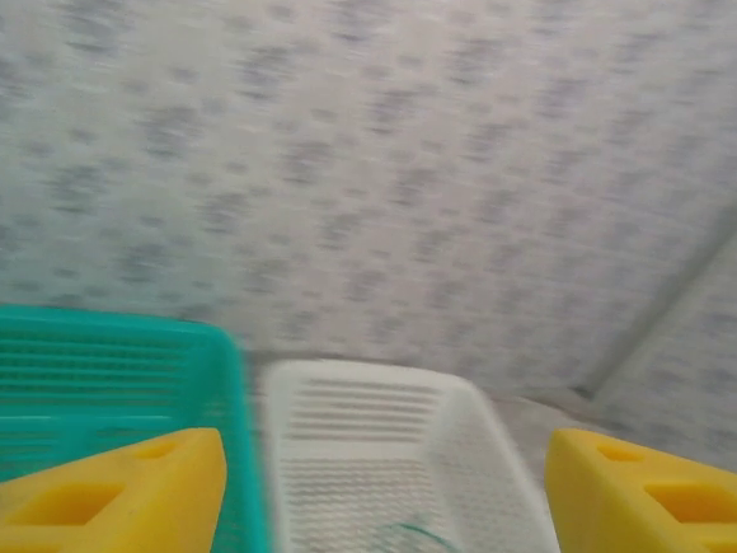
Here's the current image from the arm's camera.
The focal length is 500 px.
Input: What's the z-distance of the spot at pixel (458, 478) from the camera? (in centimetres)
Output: About 55.7 centimetres
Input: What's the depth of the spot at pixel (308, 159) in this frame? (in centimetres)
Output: About 44.5 centimetres
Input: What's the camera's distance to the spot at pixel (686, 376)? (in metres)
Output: About 0.782 metres
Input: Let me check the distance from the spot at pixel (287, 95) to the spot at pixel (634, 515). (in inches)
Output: About 15.6 inches
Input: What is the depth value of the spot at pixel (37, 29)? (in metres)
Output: About 0.322 metres
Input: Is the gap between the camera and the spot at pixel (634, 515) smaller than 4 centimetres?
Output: No
